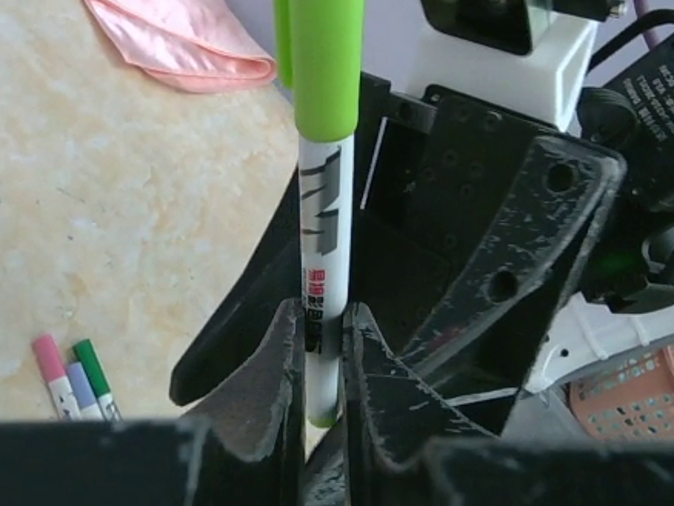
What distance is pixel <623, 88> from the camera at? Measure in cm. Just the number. 23.5
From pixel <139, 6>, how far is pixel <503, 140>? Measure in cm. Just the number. 57.0
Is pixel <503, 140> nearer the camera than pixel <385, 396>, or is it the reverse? pixel <385, 396>
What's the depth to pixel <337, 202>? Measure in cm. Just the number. 11.3
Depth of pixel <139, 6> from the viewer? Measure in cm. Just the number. 63.1
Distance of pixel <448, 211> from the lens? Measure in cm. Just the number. 19.4
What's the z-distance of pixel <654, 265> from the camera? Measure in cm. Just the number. 27.7
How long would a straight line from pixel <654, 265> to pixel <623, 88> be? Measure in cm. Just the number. 8.9
